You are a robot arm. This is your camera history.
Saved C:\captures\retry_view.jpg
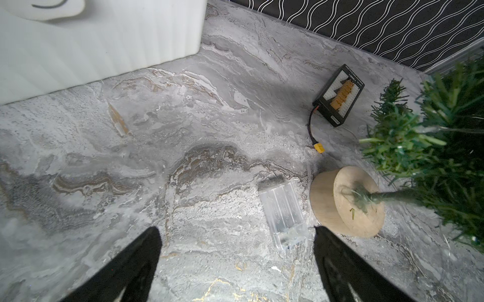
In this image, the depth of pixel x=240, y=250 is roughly 9 inches.
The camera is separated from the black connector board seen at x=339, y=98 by 14 inches.
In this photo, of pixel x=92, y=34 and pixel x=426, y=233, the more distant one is pixel x=426, y=233.
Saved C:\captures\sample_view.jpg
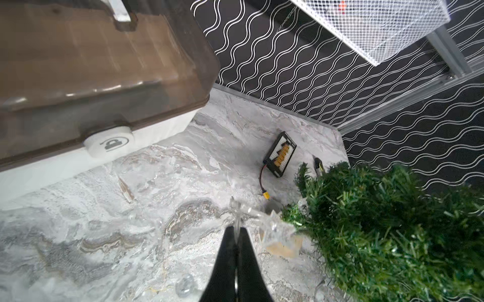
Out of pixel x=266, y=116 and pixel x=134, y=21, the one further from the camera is pixel x=266, y=116.
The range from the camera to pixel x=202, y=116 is 18 inches.
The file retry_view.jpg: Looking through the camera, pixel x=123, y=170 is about 8 inches away.
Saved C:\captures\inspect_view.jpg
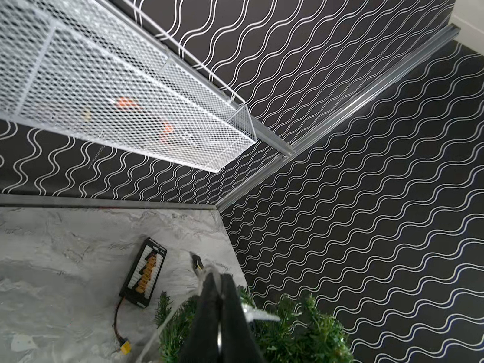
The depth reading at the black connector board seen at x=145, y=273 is 19 inches.
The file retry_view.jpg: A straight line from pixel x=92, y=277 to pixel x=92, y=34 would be 8 inches long.
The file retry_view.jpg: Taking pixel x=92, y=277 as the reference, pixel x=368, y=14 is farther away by 15 inches.
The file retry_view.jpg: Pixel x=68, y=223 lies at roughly 7 inches from the camera.
